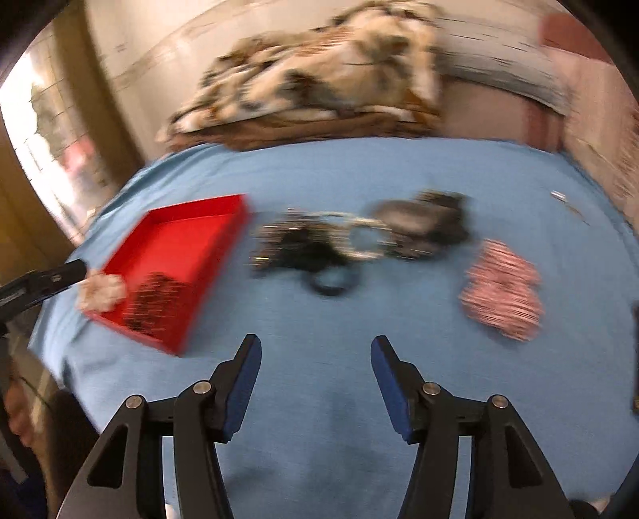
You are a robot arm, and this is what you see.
3D distance between the spot at pixel (202, 347) and the spot at pixel (410, 228) - 22.5 centimeters
camera range to the spot at pixel (410, 228) - 19.6 centimeters
the spot at pixel (364, 206) distance from lens - 31.4 centimeters
